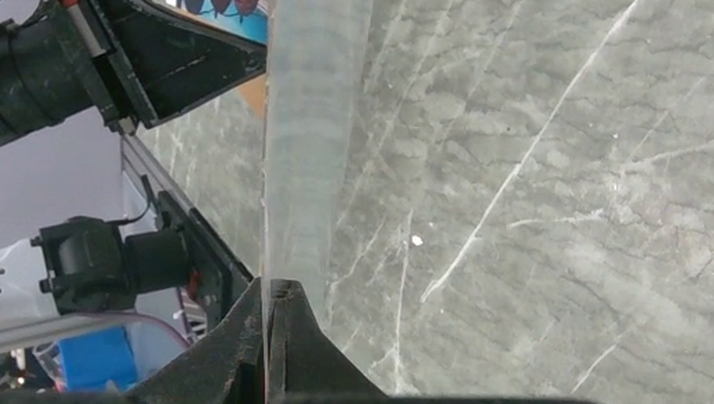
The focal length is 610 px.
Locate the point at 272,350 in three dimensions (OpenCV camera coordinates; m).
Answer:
(-0.014, 0.024, 0.096)

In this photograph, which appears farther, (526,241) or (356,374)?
(526,241)

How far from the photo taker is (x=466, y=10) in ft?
0.886

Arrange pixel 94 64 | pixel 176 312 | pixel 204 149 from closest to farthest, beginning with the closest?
1. pixel 94 64
2. pixel 204 149
3. pixel 176 312

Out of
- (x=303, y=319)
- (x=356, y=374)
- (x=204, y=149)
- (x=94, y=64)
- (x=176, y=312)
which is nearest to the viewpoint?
(x=356, y=374)

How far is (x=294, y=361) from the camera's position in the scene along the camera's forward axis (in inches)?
3.54

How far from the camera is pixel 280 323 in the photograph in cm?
10.9

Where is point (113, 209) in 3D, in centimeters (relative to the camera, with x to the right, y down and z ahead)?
(-36.8, 1.1, 88.1)

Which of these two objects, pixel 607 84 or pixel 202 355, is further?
pixel 607 84

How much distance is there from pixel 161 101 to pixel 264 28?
0.100 m

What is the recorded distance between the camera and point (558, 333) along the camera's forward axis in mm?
253

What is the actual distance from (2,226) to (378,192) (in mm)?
676

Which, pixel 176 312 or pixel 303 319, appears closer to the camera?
pixel 303 319

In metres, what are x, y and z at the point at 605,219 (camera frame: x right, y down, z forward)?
(0.090, 0.006, 0.229)

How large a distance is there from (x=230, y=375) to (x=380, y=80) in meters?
0.262

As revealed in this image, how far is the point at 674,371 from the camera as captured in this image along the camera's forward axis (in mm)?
214

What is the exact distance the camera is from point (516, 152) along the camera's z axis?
0.258 m

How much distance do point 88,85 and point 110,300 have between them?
0.947 feet

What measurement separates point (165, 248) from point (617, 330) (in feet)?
1.533

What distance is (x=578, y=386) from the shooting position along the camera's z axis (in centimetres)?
24.9

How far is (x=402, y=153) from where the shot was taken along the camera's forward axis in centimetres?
32.1

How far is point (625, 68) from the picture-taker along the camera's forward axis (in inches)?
8.44

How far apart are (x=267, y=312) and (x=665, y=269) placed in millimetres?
155
